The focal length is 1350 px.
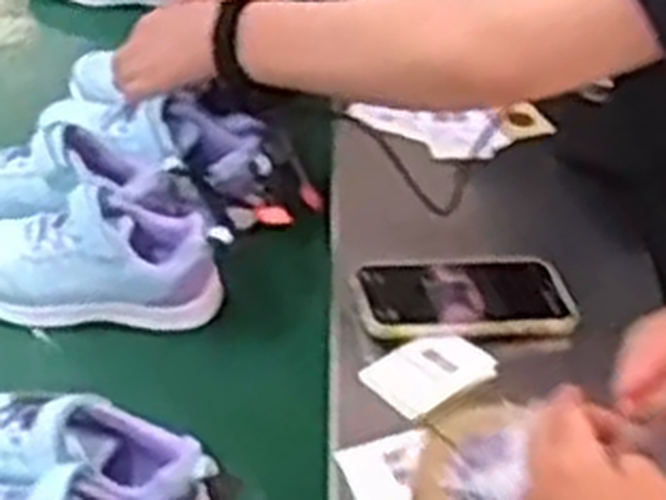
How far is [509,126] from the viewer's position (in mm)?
1104

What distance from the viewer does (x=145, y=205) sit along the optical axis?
3.013 feet

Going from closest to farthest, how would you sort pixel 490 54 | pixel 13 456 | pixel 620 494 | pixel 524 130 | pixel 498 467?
pixel 620 494
pixel 498 467
pixel 13 456
pixel 490 54
pixel 524 130

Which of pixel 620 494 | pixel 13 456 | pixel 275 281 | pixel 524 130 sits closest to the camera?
pixel 620 494

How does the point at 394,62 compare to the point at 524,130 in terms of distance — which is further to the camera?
the point at 524,130

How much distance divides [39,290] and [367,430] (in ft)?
0.764

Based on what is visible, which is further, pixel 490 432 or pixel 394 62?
pixel 394 62

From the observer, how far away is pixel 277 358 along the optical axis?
934 millimetres

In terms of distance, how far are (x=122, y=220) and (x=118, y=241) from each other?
0.096ft

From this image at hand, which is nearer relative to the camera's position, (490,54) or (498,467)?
(498,467)

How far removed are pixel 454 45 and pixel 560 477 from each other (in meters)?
0.361

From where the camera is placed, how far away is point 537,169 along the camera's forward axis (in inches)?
40.97

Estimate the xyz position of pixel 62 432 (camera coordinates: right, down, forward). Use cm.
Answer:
(-15.2, 10.3, 74.7)

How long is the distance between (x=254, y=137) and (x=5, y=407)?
0.307 metres

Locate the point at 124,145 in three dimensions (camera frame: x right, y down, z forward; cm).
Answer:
(-15.0, -7.5, 96.4)

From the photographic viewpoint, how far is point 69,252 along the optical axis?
0.875 m

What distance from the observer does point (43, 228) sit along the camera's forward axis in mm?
891

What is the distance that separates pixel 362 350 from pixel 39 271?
0.219 metres

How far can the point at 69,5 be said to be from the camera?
3.917 feet

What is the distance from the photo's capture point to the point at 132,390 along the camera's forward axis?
2.848 ft

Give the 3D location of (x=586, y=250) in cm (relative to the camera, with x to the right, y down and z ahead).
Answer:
(18.6, 0.0, 100.3)

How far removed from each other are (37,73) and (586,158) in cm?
50.8

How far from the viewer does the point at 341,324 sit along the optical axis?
0.902 metres
